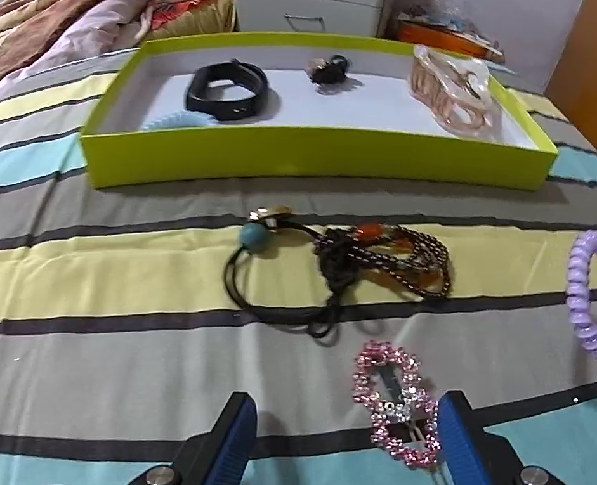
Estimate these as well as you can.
Is the pink rhinestone hair clip at x=396, y=407 at a shallower depth than point x=552, y=329?
Answer: yes
in the picture how much farther away the green tray at x=318, y=160 is than point x=309, y=354
Give it in mm.
Answer: The green tray at x=318, y=160 is farther from the camera than point x=309, y=354 by 58 millimetres.
The green tray at x=318, y=160 from point x=552, y=329, distance? Give it in mm.
Answer: The distance from the green tray at x=318, y=160 to point x=552, y=329 is 145 millimetres.
how far away is point x=106, y=160 from the camera in this shot
Give it in mm.
Answer: The estimated depth of point x=106, y=160 from the camera is 186 millimetres.
Tell me the distance from the camera to point x=419, y=413. Give it in mm.
Answer: The z-distance from the camera to point x=419, y=413 is 125 millimetres.
closer to camera: point x=377, y=37 or point x=158, y=15?
Answer: When point x=377, y=37 and point x=158, y=15 are compared by distance to the camera, the closer is point x=158, y=15.
distance camera point x=500, y=377
Give it in mm.
Answer: In camera coordinates, point x=500, y=377 has a depth of 138 millimetres.
